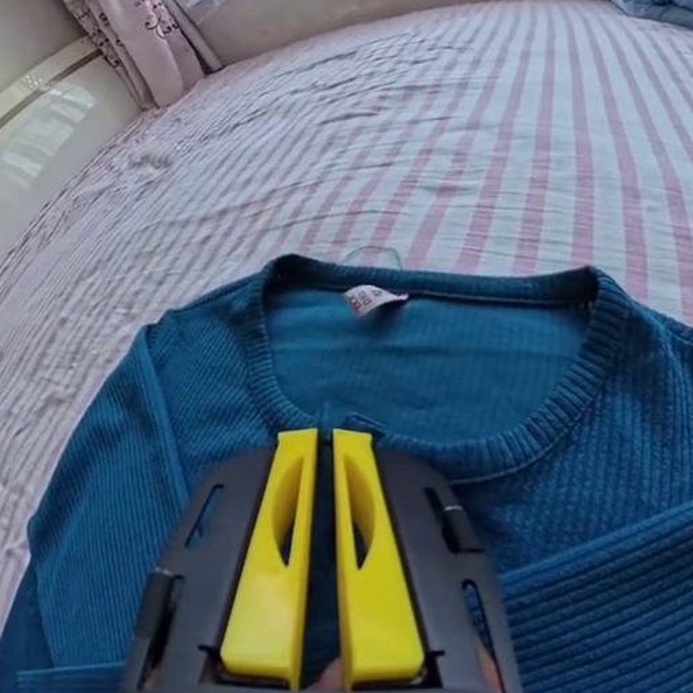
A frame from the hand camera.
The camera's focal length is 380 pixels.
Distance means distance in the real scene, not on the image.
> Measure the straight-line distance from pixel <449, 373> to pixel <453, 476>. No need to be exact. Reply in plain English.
Close to 9 cm.
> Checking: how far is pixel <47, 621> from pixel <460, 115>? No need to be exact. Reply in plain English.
Somewhere around 86 cm.
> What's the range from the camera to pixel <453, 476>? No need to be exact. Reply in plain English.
22 cm, roughly.
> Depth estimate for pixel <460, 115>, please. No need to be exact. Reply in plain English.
55 cm or so.
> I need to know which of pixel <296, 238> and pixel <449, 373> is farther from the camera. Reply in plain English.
Pixel <296, 238>, I'd say.
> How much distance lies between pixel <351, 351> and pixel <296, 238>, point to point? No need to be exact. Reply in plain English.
Roughly 22 cm in a straight line.
